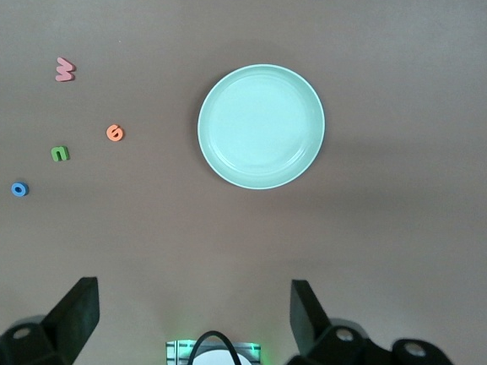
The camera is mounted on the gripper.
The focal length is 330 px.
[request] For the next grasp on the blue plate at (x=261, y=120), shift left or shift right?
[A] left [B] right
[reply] B
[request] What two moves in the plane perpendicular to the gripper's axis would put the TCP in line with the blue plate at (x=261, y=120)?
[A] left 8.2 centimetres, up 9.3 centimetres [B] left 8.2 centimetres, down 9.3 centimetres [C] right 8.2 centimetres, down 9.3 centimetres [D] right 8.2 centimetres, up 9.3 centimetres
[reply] D
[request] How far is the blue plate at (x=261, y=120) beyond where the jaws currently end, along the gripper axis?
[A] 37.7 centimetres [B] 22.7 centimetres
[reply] A
